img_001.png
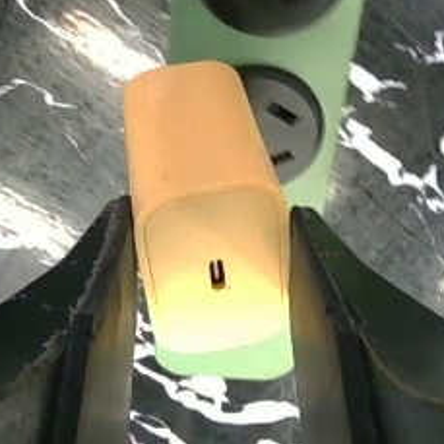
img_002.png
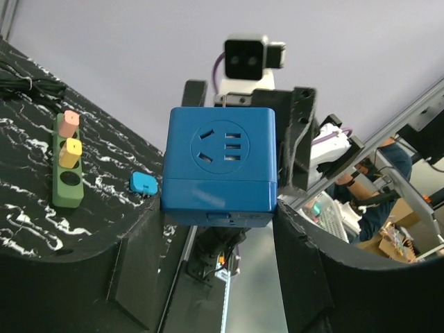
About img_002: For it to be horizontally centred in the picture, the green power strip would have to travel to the right.
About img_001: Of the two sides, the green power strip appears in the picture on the right.
